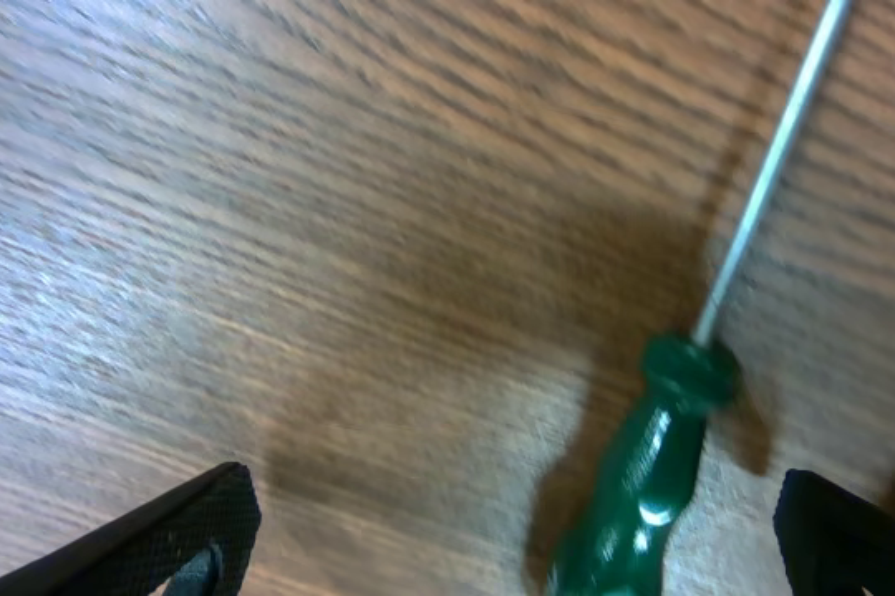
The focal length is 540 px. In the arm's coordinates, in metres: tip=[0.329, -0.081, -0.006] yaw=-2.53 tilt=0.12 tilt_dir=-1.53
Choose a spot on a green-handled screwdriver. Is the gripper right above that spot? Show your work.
Green-handled screwdriver: at (610, 552)
Spot straight below the gripper: (512, 467)
Error right in the image ≈ 0.015 m
Error up in the image ≈ -0.006 m
Image right, in the arm's axes = (cos(yaw), sin(yaw)) = (cos(-2.53), sin(-2.53)) = (-0.819, -0.574)
Image up, in the arm's axes = (-sin(yaw), cos(yaw)) = (0.574, -0.819)
Move = error right × image right + error up × image up = 0.015 × (-0.819, -0.574) + (-0.006) × (0.574, -0.819) = (-0.016, -0.004) m
New position = tip + move = (0.329, -0.081) + (-0.016, -0.004) = (0.313, -0.085) m
Distance to move = √((-0.016)² + (-0.004)²) = 0.016 m
Lined up (within 0.02 m)? 0.016 < 0.02, so yes
